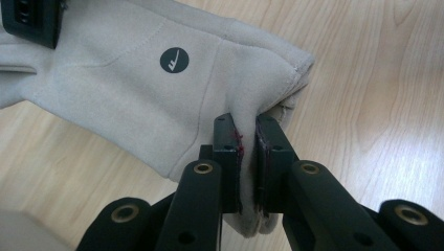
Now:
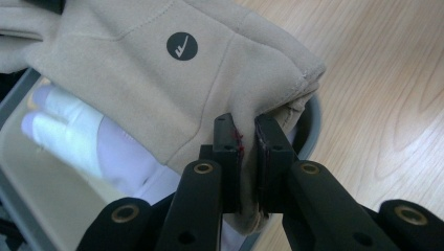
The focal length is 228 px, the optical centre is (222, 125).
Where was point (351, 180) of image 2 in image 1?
out of view
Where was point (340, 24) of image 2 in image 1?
hidden
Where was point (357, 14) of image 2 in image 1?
hidden
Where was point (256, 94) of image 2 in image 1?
moved
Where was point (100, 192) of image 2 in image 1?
out of view
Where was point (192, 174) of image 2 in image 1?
on the gripper
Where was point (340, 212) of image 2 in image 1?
on the gripper
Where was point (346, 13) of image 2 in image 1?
hidden
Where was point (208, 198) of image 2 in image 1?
on the gripper
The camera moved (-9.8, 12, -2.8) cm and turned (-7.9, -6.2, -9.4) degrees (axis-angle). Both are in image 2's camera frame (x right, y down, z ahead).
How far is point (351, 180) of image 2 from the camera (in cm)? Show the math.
In image 1: out of view, so can't triangulate
Depth by eye ≈ 18.5 cm
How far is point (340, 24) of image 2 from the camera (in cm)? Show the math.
In image 1: hidden, so can't triangulate
Depth by eye ≈ 22.9 cm
